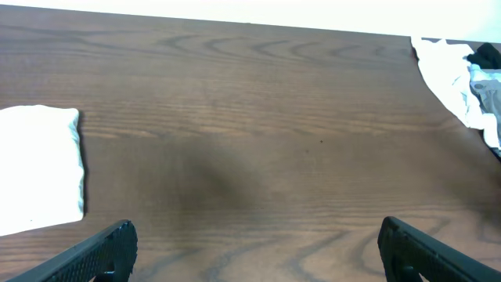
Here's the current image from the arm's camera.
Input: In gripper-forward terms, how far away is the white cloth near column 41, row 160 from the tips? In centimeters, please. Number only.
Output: 21.9
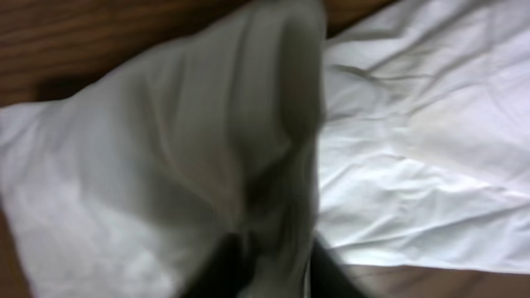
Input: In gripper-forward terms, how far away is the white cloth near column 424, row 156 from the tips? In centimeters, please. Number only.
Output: 10.4
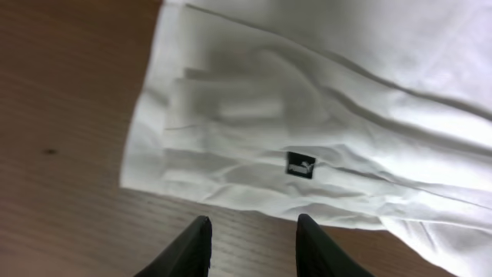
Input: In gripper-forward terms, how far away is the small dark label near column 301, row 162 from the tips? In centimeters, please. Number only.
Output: 6.6
